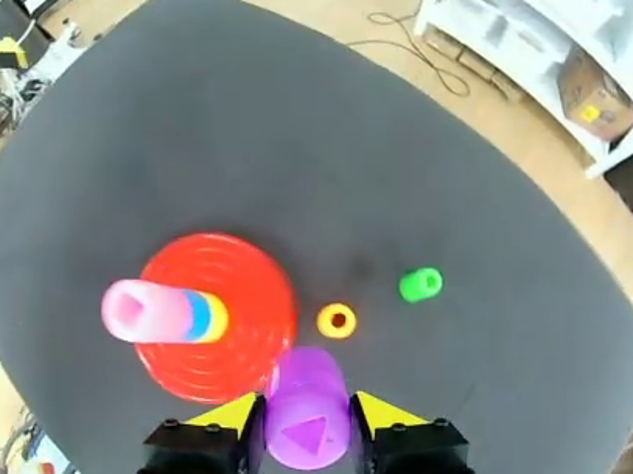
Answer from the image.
Measured point to point, the surface at [537, 140] and the surface at [486, 429] are 1388 mm apart.
In the comparison between the surface at [184, 33] and the surface at [75, 395], the closer to the camera is the surface at [75, 395].
The camera is separated from the surface at [537, 140] by 1201 mm.
